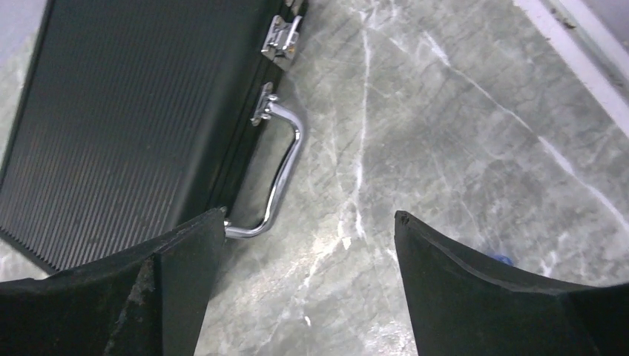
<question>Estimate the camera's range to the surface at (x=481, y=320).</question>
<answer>The depth of the surface at (x=481, y=320) is 6.9 centimeters.</answer>
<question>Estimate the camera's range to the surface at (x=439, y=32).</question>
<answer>The depth of the surface at (x=439, y=32) is 23.6 centimeters.</answer>
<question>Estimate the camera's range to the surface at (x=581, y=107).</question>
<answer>The depth of the surface at (x=581, y=107) is 21.0 centimeters.</answer>
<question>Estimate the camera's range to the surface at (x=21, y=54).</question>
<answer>The depth of the surface at (x=21, y=54) is 37.0 centimeters.</answer>
